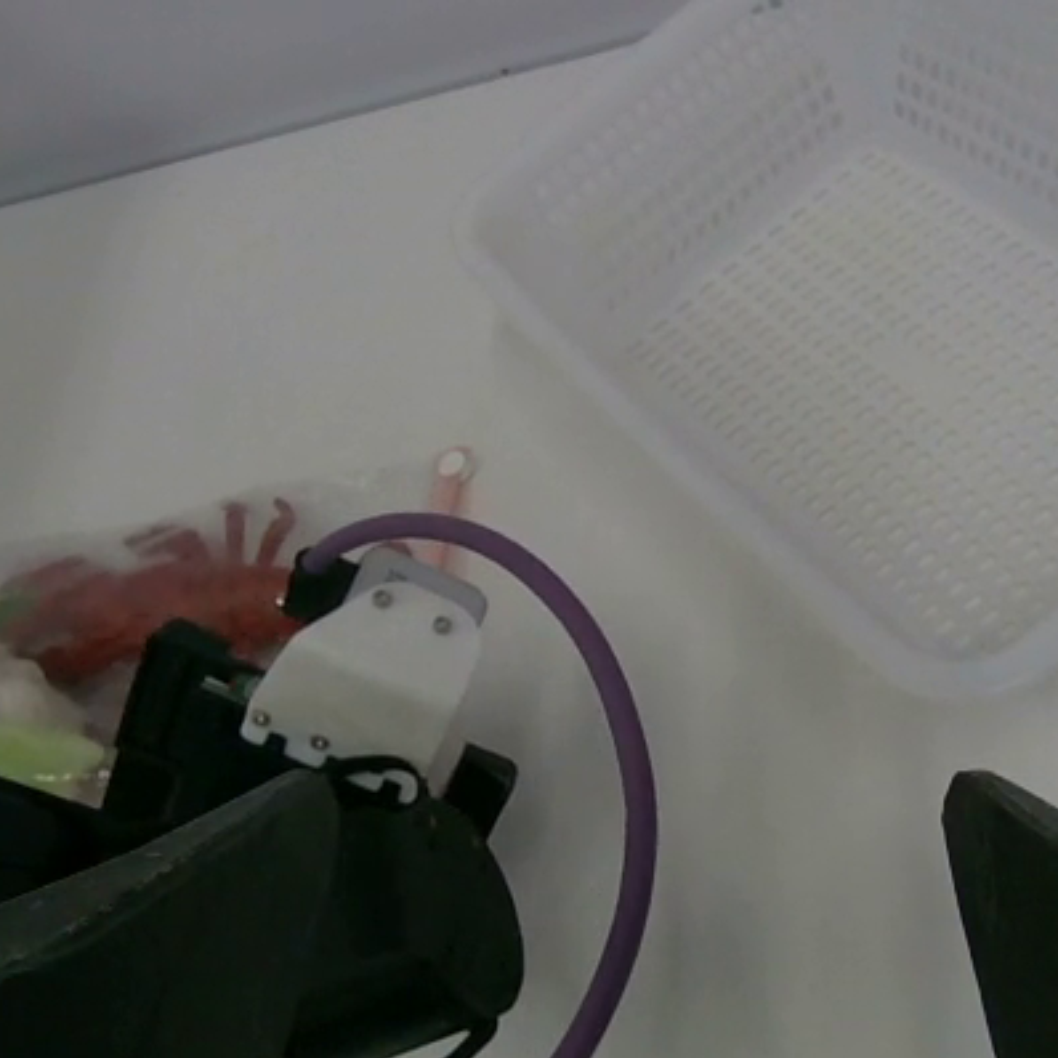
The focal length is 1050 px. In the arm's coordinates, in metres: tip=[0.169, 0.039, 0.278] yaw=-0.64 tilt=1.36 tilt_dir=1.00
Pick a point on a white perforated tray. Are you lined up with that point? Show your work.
White perforated tray: pixel (984, 293)
Where the gripper would land if lowered vertically: (867, 1026)
Error right in the image ≈ 0.086 m
Error up in the image ≈ 0.322 m
Image right, in the arm's axes = (cos(yaw), sin(yaw)) = (cos(-0.64), sin(-0.64)) = (0.802, -0.597)
Image up, in the arm's axes = (-sin(yaw), cos(yaw)) = (0.597, 0.802)
Move = error right × image right + error up × image up = 0.086 × (0.802, -0.597) + 0.322 × (0.597, 0.802) = (0.261, 0.207) m
Target = tip + move = (0.169, 0.039) + (0.261, 0.207) = (0.430, 0.246) m
Length of the move = √(0.261² + 0.207²) = 0.333 m
Lined up (within 0.02 m)? 0.333 ≥ 0.02, so no
